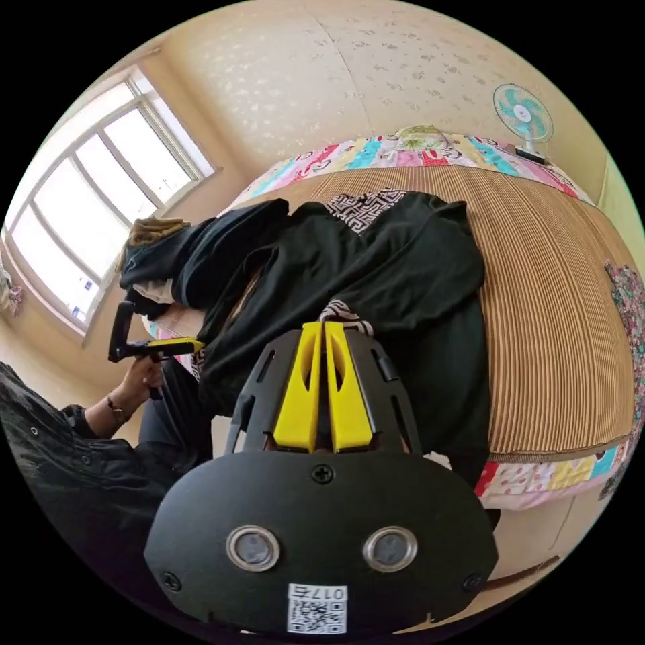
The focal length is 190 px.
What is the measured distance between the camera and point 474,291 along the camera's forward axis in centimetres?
21.5

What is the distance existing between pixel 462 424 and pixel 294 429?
0.660 feet

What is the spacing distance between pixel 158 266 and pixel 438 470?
0.768 meters

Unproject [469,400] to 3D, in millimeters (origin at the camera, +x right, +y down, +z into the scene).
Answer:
(161, 78, 163)

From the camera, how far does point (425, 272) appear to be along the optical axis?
0.246 m

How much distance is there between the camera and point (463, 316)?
0.684ft

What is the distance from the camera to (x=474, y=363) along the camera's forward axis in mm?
176

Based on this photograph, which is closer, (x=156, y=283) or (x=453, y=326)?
(x=453, y=326)

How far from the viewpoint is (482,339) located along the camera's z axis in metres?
0.184

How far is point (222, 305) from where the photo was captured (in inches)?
15.46

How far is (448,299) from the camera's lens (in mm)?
219

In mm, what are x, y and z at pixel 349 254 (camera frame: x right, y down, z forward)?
(47, -138, 332)

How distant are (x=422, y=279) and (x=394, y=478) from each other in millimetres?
262

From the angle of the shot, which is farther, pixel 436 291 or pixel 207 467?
pixel 436 291

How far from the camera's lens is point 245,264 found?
0.426 m

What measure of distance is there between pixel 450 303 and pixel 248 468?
266 millimetres

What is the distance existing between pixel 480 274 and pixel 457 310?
7.8 centimetres

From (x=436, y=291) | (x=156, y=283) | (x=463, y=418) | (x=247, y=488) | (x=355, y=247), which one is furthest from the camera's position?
(x=156, y=283)

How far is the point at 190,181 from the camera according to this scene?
116.2 cm

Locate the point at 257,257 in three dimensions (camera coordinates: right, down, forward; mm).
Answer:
(-163, -177, 429)

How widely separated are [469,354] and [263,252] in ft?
1.489

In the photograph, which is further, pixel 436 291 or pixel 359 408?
pixel 436 291

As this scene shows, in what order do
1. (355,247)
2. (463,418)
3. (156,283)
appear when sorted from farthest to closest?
(156,283), (355,247), (463,418)
